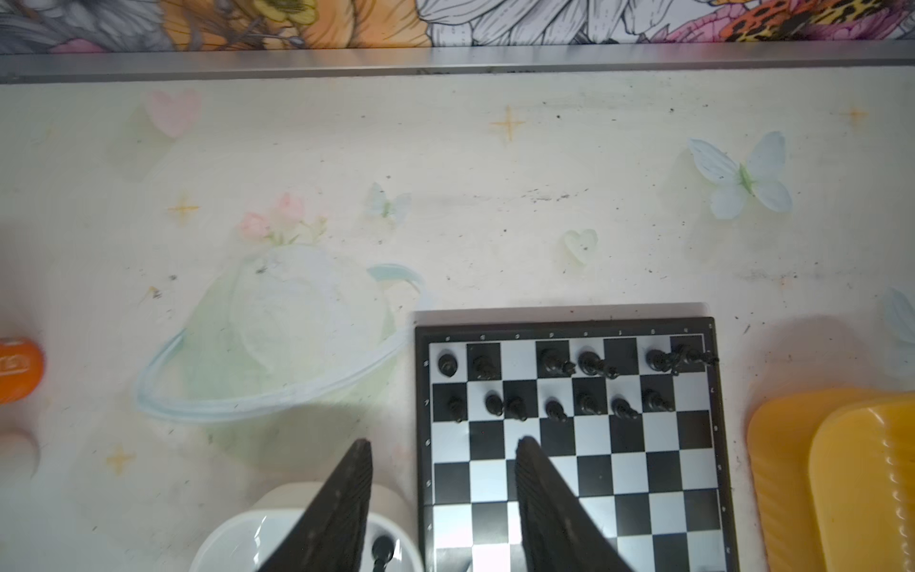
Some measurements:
Question: For the black pawn located at [446, 362] to end up at the board located at [643, 469], does it shift right or left?
Answer: right

Question: To be placed on the black pawn located at [446, 362], does the board located at [643, 469] have to go down or up in the frame?
Answer: up

